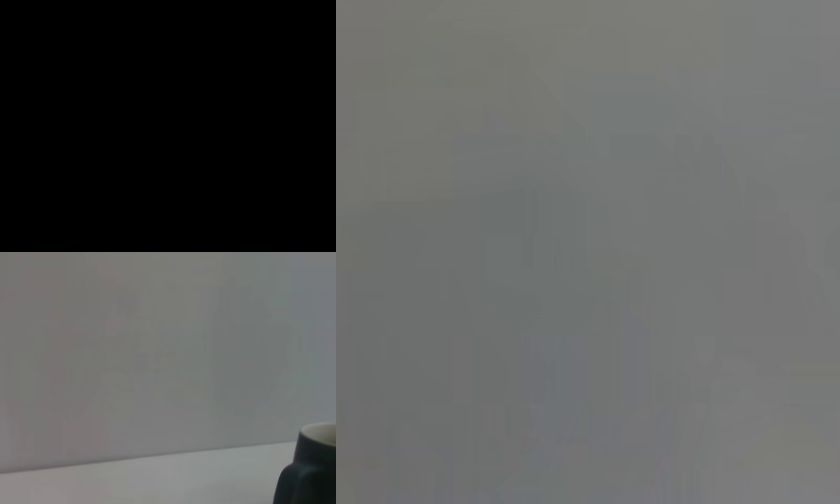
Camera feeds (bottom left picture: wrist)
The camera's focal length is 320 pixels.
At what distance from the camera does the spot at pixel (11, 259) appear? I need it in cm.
approximately 37.3 cm

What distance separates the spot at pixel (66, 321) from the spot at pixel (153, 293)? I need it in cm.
approximately 11.9 cm

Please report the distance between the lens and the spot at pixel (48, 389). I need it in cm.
approximately 41.5 cm

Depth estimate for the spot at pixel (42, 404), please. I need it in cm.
approximately 41.7 cm

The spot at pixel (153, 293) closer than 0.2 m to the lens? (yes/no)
no

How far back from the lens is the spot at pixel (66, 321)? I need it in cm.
approximately 40.6 cm

